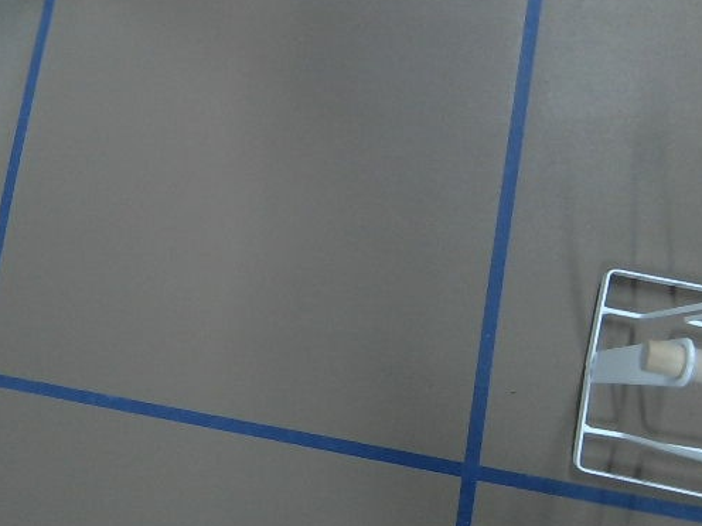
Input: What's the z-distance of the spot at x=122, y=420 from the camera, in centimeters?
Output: ~48 centimeters
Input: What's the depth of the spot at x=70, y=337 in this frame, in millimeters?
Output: ~501 millimeters
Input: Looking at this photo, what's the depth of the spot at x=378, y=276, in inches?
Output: ~19 inches
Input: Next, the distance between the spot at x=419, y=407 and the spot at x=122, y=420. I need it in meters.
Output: ~0.22 meters
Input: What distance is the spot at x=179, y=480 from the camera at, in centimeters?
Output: ~47 centimeters
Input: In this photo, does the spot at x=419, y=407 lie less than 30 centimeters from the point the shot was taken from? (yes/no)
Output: No
